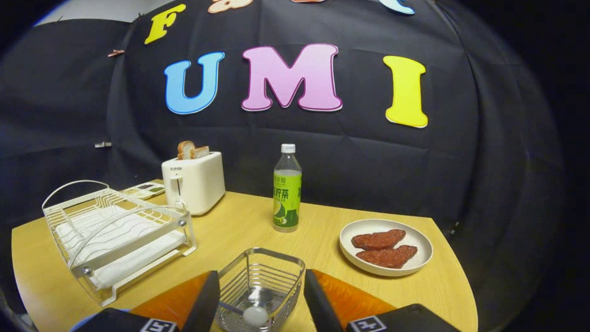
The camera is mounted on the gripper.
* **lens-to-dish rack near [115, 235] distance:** 0.304 meters
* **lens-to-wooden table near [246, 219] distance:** 0.493 meters
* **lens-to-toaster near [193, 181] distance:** 0.456 meters
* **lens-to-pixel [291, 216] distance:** 0.428 meters
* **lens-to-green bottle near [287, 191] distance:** 0.414 meters
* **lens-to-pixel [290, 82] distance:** 0.659 meters
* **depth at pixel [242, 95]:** 0.698 meters
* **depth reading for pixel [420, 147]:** 0.617 meters
